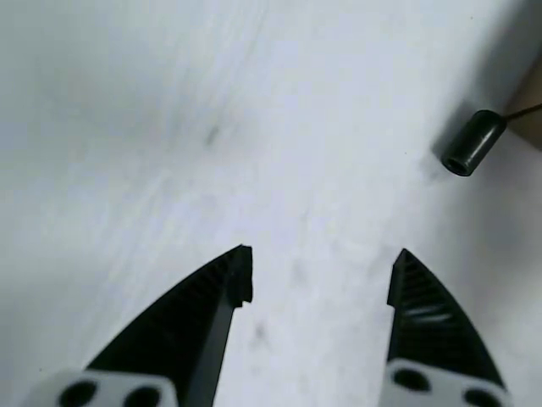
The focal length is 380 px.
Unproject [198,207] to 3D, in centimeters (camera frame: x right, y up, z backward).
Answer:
(-3.8, -0.2, -20.3)

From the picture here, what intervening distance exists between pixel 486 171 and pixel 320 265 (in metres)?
0.112

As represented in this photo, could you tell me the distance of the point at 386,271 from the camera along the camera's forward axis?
212 mm

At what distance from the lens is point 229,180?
8.08 inches

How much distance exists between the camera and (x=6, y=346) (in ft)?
0.617

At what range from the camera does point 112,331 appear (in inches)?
7.65

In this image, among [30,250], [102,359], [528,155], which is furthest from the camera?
[528,155]

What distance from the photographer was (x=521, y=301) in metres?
0.220

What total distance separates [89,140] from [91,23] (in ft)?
0.205

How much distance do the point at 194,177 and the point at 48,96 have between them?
0.278 feet

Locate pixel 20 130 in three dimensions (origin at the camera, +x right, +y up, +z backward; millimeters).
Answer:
(-127, 37, -195)

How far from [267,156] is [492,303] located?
0.499 ft

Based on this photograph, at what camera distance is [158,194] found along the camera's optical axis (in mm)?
201

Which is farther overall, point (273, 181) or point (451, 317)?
point (273, 181)

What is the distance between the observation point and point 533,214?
0.224m

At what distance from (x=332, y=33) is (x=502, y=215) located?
14.3cm

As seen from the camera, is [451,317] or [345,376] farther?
[345,376]

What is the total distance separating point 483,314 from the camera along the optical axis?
217mm

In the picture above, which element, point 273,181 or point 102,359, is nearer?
point 102,359

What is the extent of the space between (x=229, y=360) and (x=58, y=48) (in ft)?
0.607

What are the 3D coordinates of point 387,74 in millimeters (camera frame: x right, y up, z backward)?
(66, 74, -219)

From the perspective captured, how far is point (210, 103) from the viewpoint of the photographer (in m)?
0.207

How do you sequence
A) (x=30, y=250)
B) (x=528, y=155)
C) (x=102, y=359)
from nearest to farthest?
(x=102, y=359) < (x=30, y=250) < (x=528, y=155)
